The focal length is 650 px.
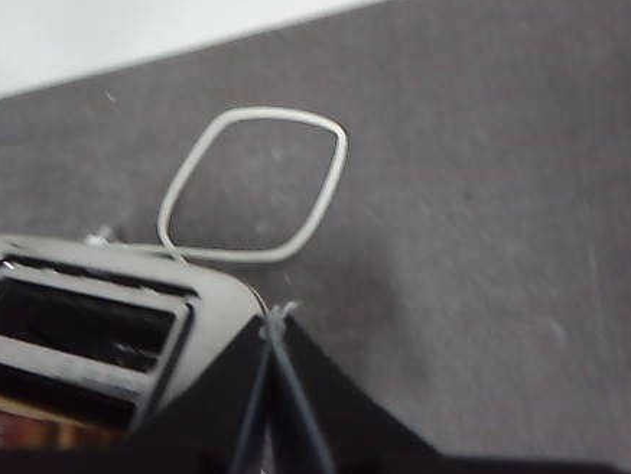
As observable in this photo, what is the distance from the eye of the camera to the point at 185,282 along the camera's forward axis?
38.0 centimetres

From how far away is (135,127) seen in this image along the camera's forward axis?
28.92 inches

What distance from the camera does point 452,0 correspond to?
705 mm

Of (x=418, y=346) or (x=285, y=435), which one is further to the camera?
(x=418, y=346)

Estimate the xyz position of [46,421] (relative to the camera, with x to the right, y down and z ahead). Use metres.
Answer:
(-0.139, 0.095, 0.337)

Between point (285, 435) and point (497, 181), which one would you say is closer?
point (285, 435)

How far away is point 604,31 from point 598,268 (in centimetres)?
25.3

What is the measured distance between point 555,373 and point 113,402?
0.311m

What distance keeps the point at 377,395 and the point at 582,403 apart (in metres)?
0.143

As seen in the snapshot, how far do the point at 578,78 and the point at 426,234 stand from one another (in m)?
0.208

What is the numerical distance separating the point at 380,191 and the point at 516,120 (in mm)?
139

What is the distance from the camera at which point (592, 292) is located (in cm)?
50.8

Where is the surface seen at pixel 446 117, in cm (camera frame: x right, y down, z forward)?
(12.6, -11.5, 62.7)

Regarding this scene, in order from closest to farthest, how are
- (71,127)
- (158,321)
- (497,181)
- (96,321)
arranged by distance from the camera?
(158,321)
(96,321)
(497,181)
(71,127)

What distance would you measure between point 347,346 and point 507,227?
0.166 meters

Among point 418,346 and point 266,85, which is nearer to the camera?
point 418,346

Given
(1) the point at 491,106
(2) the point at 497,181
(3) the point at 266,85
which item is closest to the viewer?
(2) the point at 497,181

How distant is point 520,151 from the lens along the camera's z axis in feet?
1.927

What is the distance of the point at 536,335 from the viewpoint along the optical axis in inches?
19.81

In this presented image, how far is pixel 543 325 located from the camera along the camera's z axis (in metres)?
0.505

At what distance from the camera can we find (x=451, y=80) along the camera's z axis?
0.650 metres

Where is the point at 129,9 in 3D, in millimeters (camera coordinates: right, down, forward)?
(-219, -268, 745)

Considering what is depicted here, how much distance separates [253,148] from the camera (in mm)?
672
